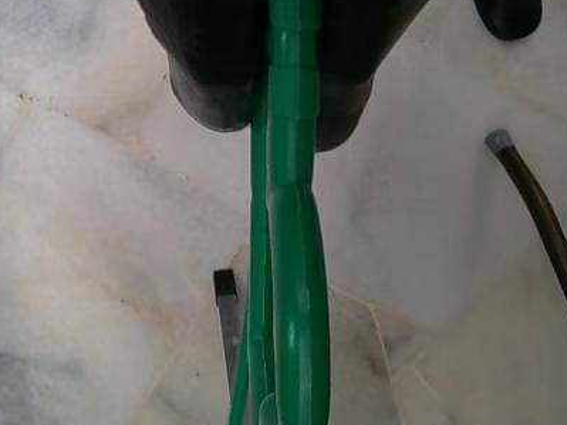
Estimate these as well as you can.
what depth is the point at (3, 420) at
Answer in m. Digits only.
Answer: 0.622
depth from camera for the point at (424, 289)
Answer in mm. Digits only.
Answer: 653
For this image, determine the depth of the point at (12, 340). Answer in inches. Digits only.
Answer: 24.1
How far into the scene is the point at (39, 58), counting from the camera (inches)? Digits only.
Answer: 22.5
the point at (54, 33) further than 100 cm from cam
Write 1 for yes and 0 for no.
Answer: 0
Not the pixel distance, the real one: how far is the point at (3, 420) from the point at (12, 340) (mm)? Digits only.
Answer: 91
